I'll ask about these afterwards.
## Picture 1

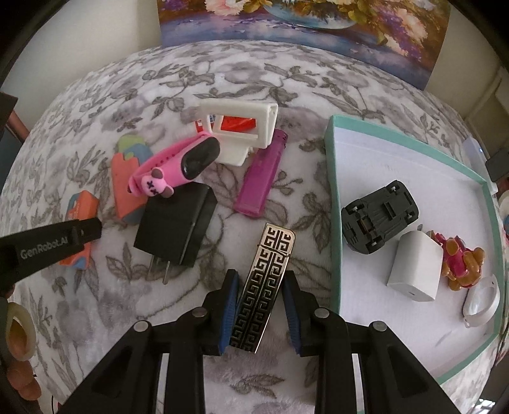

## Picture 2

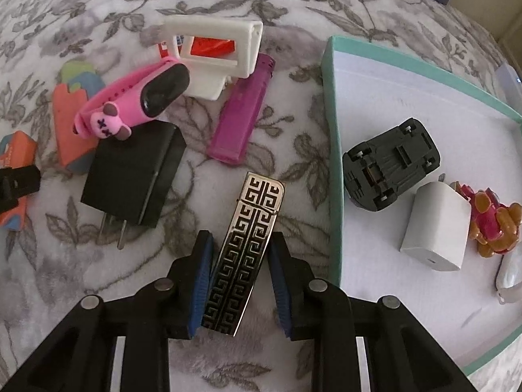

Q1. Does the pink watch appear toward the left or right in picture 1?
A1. left

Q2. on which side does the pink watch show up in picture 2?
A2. left

